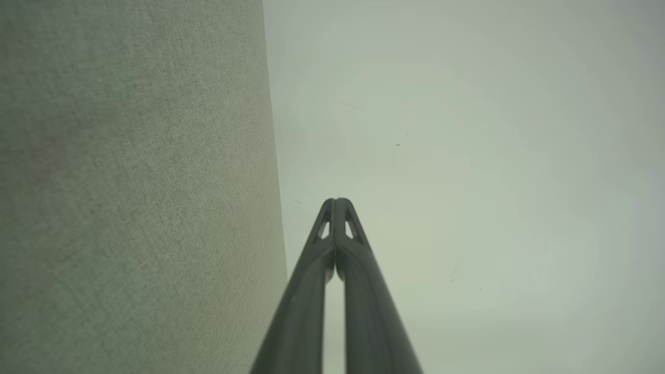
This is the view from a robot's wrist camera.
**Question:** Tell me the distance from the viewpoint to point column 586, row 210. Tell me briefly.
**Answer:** Estimated at 547mm.

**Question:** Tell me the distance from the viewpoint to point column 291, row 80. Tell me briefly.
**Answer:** Estimated at 518mm.

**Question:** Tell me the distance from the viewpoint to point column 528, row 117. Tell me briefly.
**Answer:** Estimated at 484mm.

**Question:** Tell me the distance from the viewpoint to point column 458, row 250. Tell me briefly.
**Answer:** Estimated at 644mm.

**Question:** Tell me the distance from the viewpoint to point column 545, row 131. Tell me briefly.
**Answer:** Estimated at 490mm.

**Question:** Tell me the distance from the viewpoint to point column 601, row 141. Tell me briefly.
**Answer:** Estimated at 481mm.

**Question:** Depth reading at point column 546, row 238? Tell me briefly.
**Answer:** 592mm.

